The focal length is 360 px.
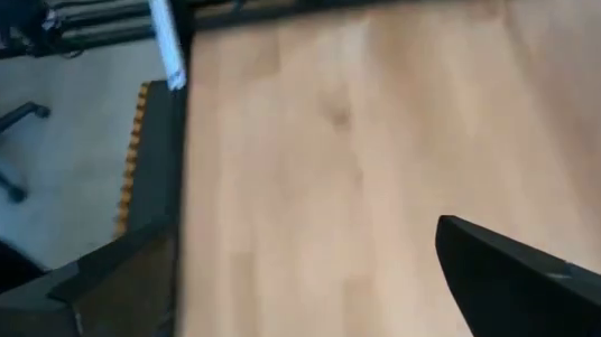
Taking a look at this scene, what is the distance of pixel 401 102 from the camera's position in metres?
0.51

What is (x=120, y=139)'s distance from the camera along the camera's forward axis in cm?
143.2

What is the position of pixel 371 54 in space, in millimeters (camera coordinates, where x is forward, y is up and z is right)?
(549, 169, 104)

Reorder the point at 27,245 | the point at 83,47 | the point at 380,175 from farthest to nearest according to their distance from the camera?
the point at 27,245 → the point at 83,47 → the point at 380,175

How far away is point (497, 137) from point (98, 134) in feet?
4.79

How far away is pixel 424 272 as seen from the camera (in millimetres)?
421

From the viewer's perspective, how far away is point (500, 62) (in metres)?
0.52

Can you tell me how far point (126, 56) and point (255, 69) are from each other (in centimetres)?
132.0

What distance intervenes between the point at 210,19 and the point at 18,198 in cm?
129.0

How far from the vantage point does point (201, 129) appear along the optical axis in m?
0.53

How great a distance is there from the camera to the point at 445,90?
20.22 inches

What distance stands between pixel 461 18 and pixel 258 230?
17.01 inches

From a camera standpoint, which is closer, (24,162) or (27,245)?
(27,245)

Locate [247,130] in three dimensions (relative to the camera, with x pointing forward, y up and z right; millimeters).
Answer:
(517, 54, -77)

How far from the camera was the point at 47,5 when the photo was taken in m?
0.57

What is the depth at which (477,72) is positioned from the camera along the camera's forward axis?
52.1cm

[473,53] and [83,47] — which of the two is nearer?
[473,53]

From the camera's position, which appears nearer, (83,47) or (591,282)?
(591,282)

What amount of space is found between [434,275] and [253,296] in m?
0.21

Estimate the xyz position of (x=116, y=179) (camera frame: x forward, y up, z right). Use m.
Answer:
(1.361, -0.043, -0.714)

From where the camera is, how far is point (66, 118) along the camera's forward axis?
4.910 ft

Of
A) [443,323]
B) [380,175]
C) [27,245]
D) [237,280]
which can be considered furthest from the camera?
[27,245]

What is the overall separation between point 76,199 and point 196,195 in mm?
1123
